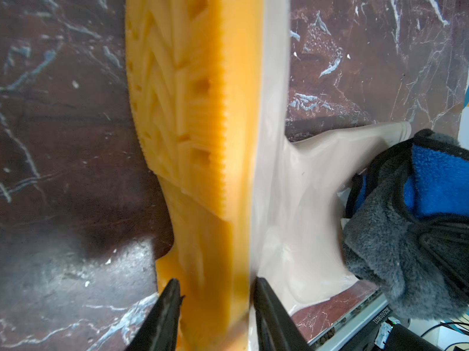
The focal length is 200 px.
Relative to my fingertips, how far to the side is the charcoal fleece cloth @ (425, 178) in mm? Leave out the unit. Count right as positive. 161
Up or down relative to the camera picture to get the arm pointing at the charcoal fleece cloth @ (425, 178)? up
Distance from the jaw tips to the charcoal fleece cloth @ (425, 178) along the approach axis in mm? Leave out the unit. 71
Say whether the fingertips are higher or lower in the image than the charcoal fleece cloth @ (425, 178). lower
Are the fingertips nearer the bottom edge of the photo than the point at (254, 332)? no
